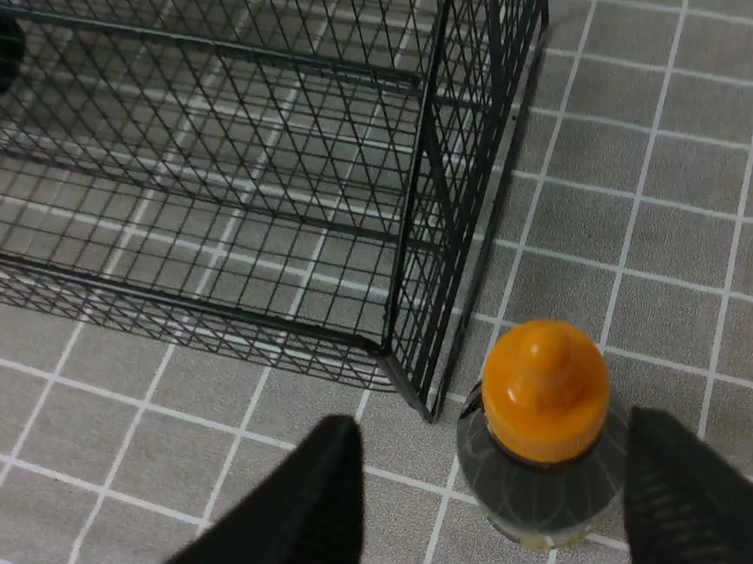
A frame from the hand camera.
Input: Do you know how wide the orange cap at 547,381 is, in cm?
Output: My estimate is 3.1 cm.
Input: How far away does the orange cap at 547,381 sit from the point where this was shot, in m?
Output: It's roughly 0.178 m from the lens.
